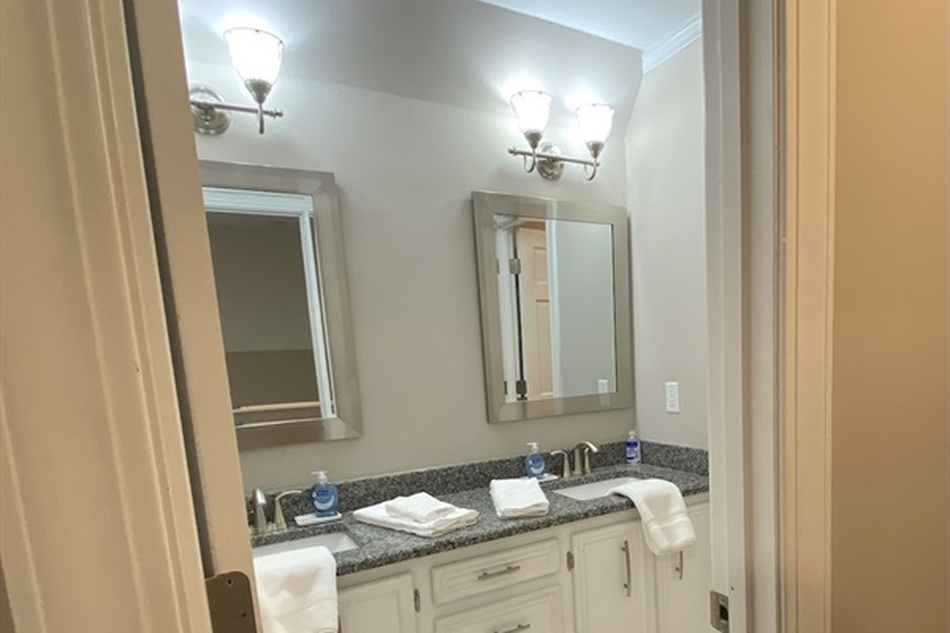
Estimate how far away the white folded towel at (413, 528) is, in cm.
148.0
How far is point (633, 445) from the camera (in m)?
2.15
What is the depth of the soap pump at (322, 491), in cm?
160.8
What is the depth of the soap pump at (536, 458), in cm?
196.7
